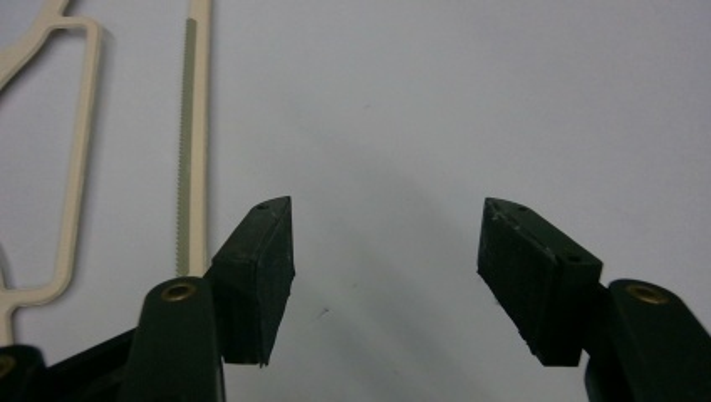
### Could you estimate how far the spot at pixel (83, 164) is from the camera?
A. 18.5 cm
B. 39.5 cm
A

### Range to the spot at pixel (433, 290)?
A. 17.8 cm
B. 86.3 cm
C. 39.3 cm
A

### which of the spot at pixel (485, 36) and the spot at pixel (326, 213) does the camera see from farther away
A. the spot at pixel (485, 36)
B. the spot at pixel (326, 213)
A

